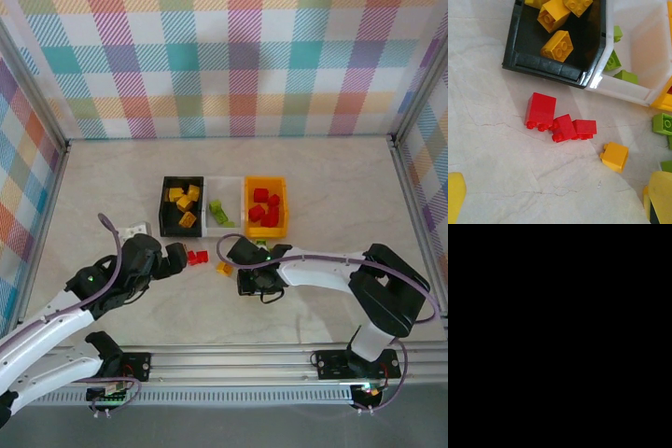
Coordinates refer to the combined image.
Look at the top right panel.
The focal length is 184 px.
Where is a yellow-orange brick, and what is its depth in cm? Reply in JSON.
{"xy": [614, 156], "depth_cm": 26.3}
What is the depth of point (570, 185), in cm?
25.3
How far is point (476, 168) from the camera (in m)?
0.219
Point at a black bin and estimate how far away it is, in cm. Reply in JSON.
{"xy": [544, 65], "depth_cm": 24.3}
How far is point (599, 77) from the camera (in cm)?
25.9
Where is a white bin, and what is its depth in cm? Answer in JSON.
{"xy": [641, 51], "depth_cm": 33.4}
